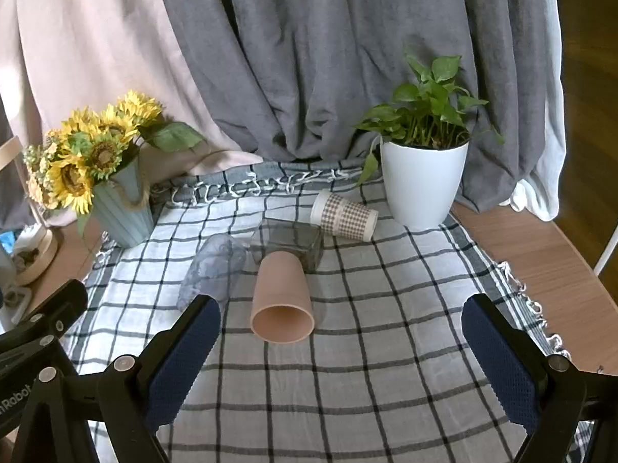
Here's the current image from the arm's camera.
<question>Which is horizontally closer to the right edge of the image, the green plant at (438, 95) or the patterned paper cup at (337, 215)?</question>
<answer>The green plant.</answer>
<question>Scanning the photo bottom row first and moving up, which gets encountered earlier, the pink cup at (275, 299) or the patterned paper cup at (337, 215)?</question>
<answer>The pink cup.</answer>
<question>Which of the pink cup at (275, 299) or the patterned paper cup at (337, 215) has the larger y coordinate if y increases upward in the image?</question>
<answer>The patterned paper cup.</answer>
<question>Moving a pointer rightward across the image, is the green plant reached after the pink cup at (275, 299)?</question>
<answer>Yes.</answer>
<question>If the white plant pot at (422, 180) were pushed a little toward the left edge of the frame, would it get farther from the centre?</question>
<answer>No.</answer>
